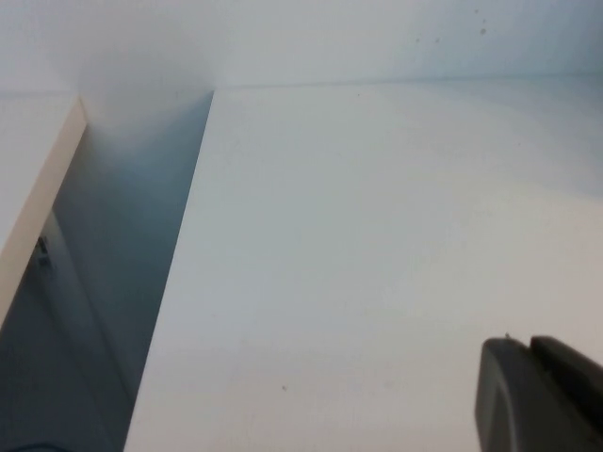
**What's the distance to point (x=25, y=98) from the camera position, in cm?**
56.2 cm

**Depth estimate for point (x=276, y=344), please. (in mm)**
317 mm

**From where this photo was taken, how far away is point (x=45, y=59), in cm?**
53.8 cm

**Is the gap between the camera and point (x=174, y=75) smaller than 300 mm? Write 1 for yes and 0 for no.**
0

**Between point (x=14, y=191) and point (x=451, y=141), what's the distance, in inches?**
13.7 in

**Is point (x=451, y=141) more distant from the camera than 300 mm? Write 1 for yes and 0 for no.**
1

